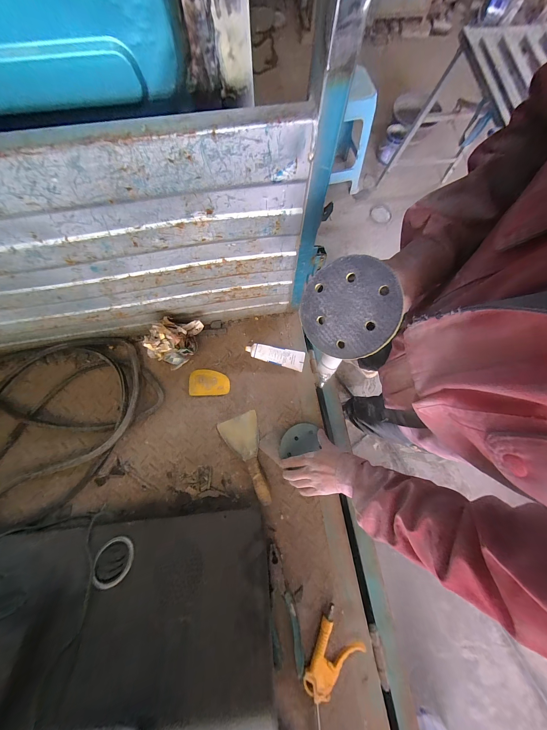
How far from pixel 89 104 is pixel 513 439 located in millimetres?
533

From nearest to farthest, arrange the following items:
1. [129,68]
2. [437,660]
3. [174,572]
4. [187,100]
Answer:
[129,68] < [187,100] < [174,572] < [437,660]

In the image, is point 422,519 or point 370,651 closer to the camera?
point 422,519

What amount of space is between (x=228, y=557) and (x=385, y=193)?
6.977 feet

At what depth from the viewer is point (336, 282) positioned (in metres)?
0.278

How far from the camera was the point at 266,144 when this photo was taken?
259mm

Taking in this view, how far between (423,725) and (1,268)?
6.455ft

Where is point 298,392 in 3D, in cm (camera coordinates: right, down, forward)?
(6.4, 7.1, 59.5)

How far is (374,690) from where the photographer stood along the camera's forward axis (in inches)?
18.32

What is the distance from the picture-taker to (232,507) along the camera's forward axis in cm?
51.9

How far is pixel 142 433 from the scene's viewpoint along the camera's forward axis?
56.1cm

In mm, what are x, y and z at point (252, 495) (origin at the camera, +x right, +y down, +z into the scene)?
(-48, 296, 532)

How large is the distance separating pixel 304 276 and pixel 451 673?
187.8 cm

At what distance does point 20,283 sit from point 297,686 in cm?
90.7

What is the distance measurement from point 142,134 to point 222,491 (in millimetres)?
596

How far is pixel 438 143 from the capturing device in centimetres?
157.3

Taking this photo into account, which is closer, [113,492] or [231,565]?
[231,565]

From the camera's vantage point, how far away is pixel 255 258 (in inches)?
17.00

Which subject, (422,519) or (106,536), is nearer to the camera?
(422,519)

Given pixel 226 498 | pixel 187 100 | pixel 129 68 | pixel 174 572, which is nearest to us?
pixel 129 68

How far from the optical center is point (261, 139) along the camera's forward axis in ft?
0.830

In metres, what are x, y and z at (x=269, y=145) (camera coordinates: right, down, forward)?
(-0.005, -0.244, 0.260)

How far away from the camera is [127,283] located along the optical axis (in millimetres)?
432
